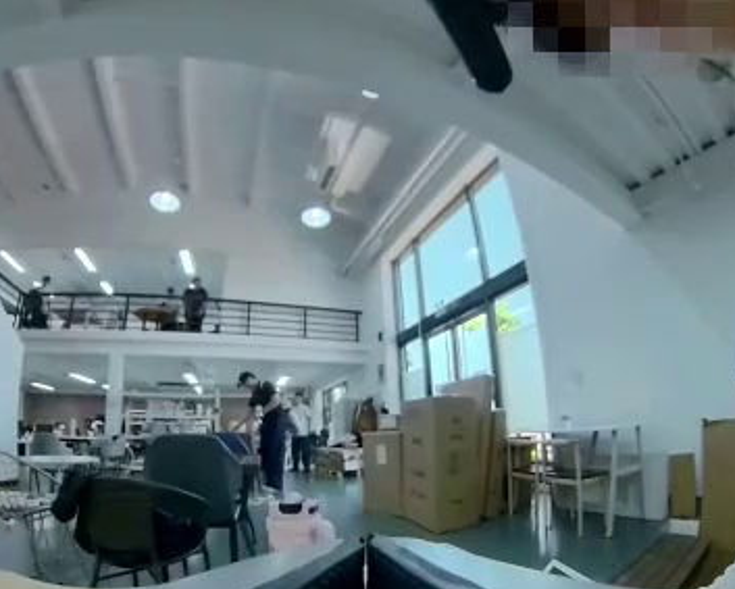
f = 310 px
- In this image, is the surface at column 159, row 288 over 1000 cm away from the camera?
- no
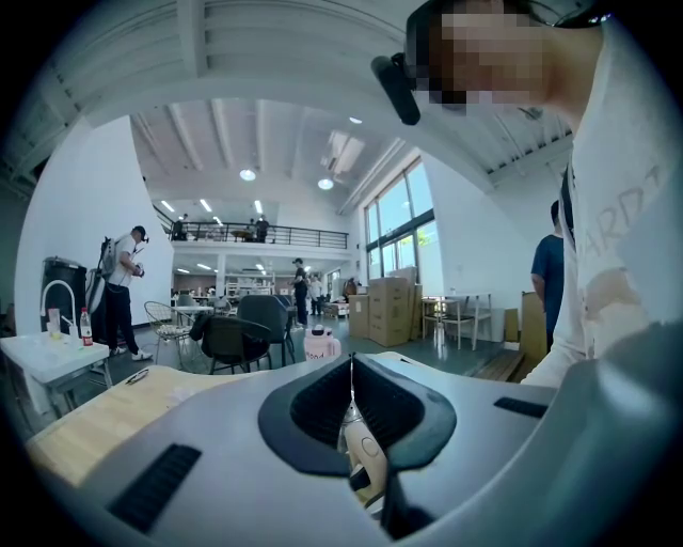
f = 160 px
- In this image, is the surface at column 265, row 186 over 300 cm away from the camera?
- yes
